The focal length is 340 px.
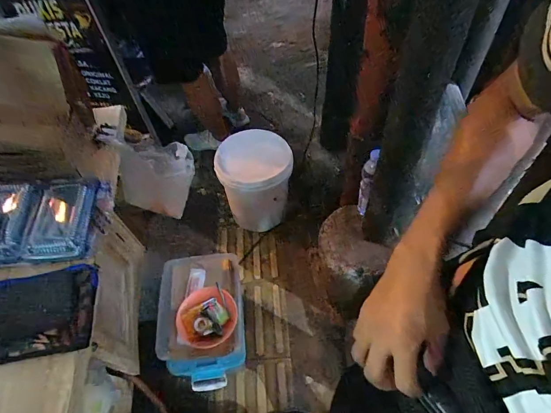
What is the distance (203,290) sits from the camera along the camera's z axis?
3.173 ft

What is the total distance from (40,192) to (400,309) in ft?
1.88

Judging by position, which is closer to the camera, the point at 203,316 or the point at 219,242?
the point at 203,316

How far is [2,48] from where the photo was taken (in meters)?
0.52

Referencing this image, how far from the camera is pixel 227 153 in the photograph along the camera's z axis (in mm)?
1330

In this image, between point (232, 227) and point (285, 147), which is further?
point (232, 227)

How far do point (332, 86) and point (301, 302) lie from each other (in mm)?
829

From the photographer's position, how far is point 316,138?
1478mm

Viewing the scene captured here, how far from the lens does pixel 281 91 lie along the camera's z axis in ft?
6.83

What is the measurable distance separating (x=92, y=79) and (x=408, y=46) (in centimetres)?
125.7

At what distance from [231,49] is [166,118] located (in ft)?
1.55

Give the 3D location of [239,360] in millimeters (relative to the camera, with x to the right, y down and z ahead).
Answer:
(-111, 469, 1027)

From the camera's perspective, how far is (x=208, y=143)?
1.92 m

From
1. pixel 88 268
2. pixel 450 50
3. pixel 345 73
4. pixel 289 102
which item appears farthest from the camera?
pixel 289 102

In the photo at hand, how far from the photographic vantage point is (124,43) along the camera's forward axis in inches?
53.40

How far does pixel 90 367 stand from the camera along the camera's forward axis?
749mm

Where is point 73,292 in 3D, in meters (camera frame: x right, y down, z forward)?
(-0.287, 0.122, 0.477)

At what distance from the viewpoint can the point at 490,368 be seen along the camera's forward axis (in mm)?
302

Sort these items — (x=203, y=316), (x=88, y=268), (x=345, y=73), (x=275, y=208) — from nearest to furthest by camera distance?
(x=88, y=268), (x=203, y=316), (x=345, y=73), (x=275, y=208)

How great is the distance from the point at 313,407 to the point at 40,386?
0.88 meters

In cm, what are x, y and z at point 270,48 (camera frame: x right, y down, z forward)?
(-2.5, -80.3, 171.4)

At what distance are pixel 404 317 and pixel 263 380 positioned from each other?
38.40 inches

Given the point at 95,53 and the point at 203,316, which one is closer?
the point at 203,316
